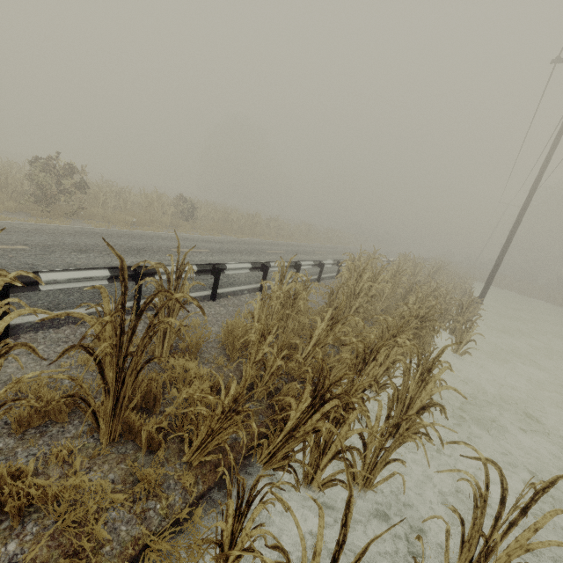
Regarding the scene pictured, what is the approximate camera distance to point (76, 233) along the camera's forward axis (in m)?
9.45

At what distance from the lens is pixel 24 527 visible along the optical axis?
2.12m

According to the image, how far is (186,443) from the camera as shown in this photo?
274 cm

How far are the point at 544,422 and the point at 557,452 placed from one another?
1259 millimetres

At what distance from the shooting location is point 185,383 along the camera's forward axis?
12.1ft

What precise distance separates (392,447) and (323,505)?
1.10 meters

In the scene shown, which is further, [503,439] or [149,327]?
[503,439]

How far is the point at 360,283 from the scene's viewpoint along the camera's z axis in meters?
7.30

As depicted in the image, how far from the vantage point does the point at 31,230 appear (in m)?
8.48

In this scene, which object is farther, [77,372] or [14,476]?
[77,372]

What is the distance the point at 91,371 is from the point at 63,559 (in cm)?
217

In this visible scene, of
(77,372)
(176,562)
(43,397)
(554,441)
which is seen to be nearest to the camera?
(176,562)

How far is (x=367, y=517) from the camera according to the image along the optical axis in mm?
3340

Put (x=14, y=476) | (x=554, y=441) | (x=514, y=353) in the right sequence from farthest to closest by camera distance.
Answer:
(x=514, y=353), (x=554, y=441), (x=14, y=476)

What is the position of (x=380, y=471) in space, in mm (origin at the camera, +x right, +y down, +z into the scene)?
(1157, 2216, 3291)

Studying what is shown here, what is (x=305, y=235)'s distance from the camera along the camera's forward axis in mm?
30328

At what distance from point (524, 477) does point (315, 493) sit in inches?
159

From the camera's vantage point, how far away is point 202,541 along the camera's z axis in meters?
2.23

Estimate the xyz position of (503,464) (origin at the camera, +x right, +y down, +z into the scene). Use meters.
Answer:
(3.84, 3.17, 4.86)

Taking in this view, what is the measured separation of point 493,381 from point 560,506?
434 cm

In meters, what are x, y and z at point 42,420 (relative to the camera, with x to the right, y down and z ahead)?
(-2.47, 1.44, 2.92)

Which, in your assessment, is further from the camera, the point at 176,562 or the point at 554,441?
the point at 554,441
